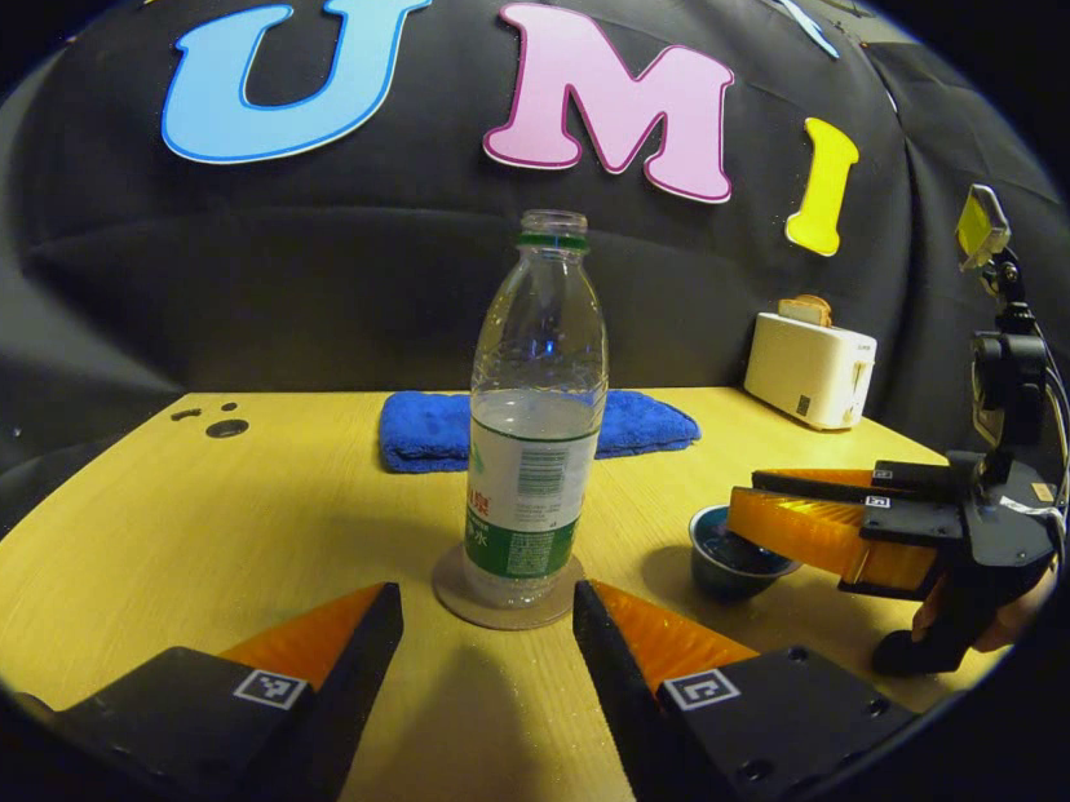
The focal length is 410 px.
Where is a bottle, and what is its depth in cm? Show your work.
Location: (538, 360)
Edge pixels: (472, 406), (603, 412)
Apparent size = sqrt((603 - 472)**2 + (412 - 406)**2) = 131 px
Real size ~ 5.5 cm
Distance from the camera = focal length * real size / apparent size = 410 * 5.5 / 131 = 17.2 cm
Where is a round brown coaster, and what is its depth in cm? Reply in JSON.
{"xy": [504, 619], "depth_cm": 20.3}
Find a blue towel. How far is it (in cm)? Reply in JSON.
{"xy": [648, 425], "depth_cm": 43.1}
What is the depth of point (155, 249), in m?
0.358
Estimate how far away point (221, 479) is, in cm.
32.4
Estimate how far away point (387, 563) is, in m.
0.252
